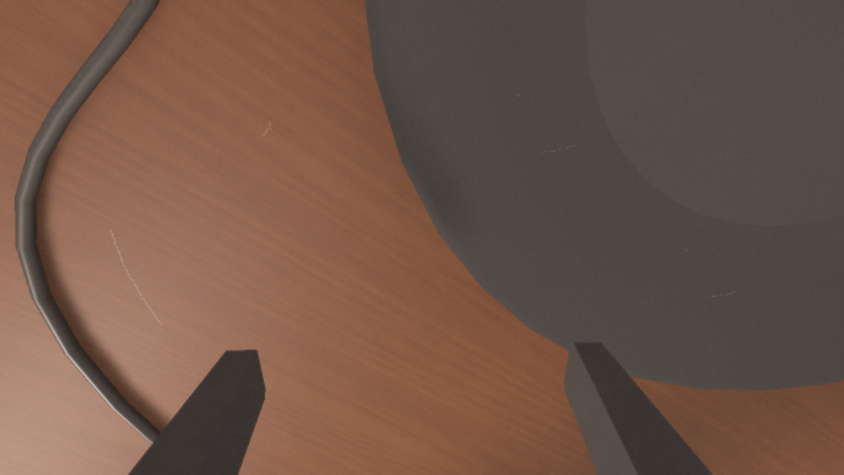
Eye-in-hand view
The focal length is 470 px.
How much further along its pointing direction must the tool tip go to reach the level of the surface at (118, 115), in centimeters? Roughly 6.2 centimeters
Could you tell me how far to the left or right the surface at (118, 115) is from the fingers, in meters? Left by 0.082 meters
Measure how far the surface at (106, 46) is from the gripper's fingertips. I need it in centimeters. Roughly 11.0 centimeters
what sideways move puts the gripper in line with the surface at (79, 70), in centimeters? Left by 8.5 centimeters
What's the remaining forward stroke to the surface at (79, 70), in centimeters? Roughly 5.7 centimeters
